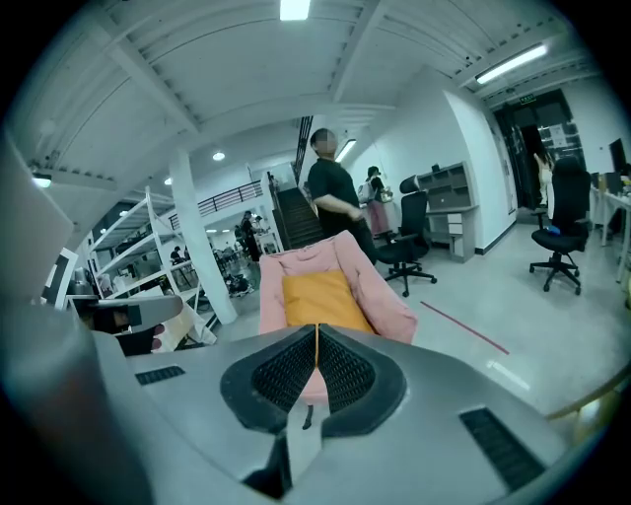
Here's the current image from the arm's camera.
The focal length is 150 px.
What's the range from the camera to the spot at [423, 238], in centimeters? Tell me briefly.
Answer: The range from the camera to the spot at [423, 238] is 130.6 centimeters.
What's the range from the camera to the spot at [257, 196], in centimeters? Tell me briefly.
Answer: The range from the camera to the spot at [257, 196] is 659.2 centimeters.
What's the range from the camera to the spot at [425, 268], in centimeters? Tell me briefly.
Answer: The range from the camera to the spot at [425, 268] is 176.9 centimeters.
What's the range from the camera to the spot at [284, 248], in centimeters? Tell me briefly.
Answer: The range from the camera to the spot at [284, 248] is 378.1 centimeters.
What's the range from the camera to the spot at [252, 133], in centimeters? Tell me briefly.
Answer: The range from the camera to the spot at [252, 133] is 503.8 centimeters.
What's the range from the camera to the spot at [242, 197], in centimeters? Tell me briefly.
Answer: The range from the camera to the spot at [242, 197] is 658.7 centimeters.
